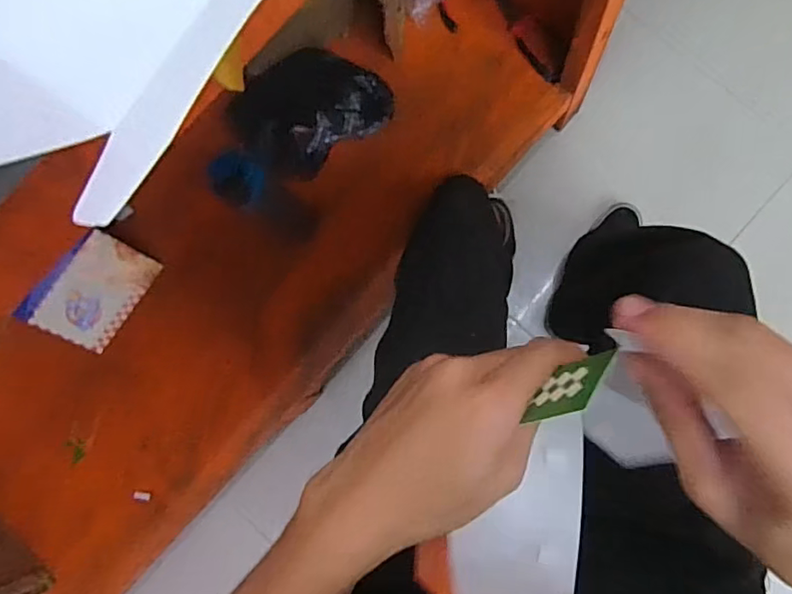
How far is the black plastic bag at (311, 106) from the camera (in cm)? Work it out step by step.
Endpoints: (249, 151), (365, 68)
Actual span ~ 22.6 cm
Apparent span = sqrt((365 - 249)**2 + (151 - 68)**2) = 143 px
Focal length ~ 560 px
Distance = focal length * actual span / apparent span = 560 * 22.6 / 143 = 88.5 cm
